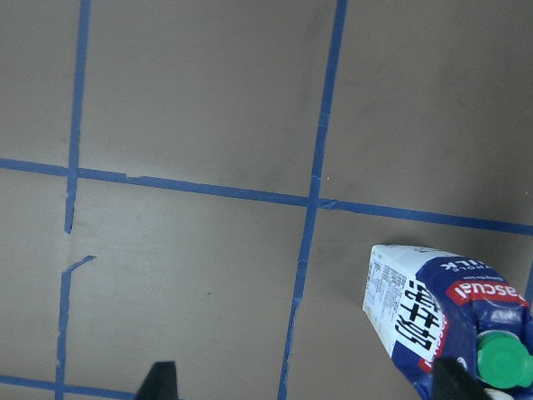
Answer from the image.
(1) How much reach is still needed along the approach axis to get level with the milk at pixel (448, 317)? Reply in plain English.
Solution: 0.11 metres.
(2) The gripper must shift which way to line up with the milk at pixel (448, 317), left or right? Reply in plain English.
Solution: Pretty sure it's right.
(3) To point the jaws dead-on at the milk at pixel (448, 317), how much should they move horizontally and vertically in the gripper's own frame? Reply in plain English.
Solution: It's 0.10 metres right and 0.02 metres down.
